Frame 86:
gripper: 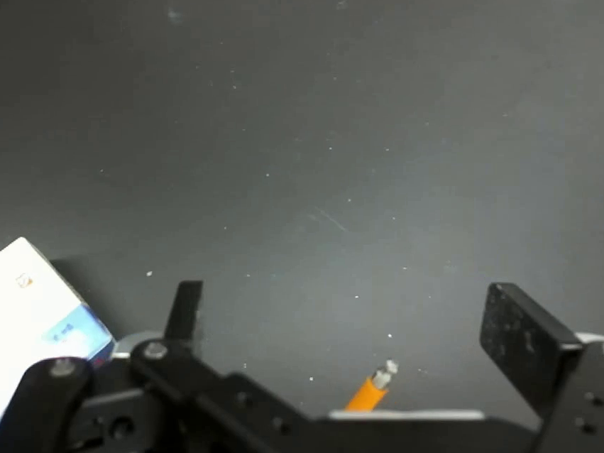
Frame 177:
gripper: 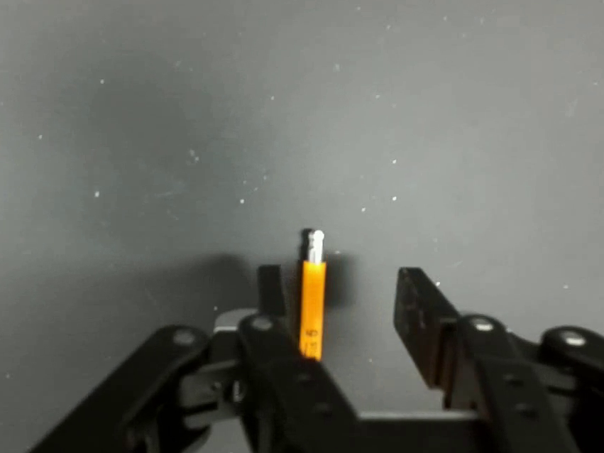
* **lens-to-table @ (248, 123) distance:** 7.1 in
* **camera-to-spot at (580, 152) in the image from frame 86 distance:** 15.9 in
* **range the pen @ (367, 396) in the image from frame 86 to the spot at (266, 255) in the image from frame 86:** 6.1 in
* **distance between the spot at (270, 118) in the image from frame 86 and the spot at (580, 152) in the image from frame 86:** 9.0 in
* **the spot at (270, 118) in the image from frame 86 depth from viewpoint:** 14.2 in
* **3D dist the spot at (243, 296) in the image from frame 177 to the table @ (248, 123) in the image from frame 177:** 2.4 in
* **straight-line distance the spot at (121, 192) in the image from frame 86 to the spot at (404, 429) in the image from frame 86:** 10.5 in
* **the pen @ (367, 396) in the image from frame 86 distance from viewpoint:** 7.2 in
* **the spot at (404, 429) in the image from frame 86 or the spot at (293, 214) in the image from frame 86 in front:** the spot at (404, 429) in the image from frame 86
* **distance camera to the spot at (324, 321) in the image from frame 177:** 7.8 in
